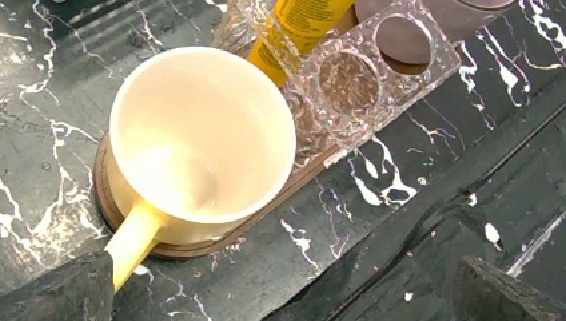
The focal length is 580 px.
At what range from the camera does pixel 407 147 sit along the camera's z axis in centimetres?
43.9

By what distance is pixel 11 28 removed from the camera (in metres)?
0.369

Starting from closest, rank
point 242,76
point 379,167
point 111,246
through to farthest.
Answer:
point 111,246 → point 242,76 → point 379,167

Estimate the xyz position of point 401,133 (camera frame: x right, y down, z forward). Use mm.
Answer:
(90, -20, 441)

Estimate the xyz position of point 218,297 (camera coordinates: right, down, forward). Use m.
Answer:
(-0.040, 0.086, 0.359)

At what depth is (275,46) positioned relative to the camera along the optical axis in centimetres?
30.6

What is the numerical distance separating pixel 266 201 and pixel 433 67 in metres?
0.143

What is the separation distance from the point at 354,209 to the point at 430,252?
0.068 m

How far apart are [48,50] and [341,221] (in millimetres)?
222

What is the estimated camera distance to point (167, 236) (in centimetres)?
26.1

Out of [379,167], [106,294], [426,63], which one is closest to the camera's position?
[106,294]

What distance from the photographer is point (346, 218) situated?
0.405 metres

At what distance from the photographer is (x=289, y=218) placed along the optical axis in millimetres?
390

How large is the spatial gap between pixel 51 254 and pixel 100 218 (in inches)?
1.38

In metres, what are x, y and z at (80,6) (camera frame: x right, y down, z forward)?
(-0.133, -0.101, 0.389)

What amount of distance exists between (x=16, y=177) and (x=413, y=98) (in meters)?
0.236

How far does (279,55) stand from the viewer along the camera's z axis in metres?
0.304

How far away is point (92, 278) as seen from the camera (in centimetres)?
13.3

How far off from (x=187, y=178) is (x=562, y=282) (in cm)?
31.0

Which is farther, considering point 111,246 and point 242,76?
point 242,76

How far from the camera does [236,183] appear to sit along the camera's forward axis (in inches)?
12.29

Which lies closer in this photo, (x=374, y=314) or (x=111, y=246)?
(x=111, y=246)

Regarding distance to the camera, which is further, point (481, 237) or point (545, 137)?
point (545, 137)
